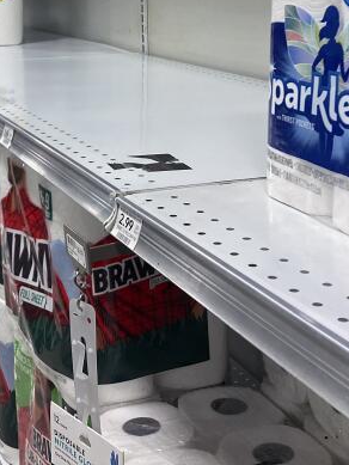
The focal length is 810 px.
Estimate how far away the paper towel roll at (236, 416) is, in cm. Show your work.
Opposite edges: (195, 435), (277, 407)
Physical size ≈ 12.8 cm
Size in the image = √((277 - 195)² + (435 - 407)²) = 87 px
Depth = focal length · physical size / size in the image = 810 · 12.8 / 87 = 119.2 cm
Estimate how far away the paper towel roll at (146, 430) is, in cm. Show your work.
Opposite edges: (103, 436), (188, 419)
Physical size ≈ 12.3 cm
Size in the image = √((188 - 103)² + (436 - 419)²) = 87 px
Depth = focal length · physical size / size in the image = 810 · 12.3 / 87 = 114.5 cm
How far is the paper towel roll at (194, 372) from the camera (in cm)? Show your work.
Opposite edges: (221, 321), (163, 391)
Physical size ≈ 14.1 cm
Size in the image = √((221 - 163)² + (391 - 321)²) = 91 px
Depth = focal length · physical size / size in the image = 810 · 14.1 / 91 = 125.5 cm
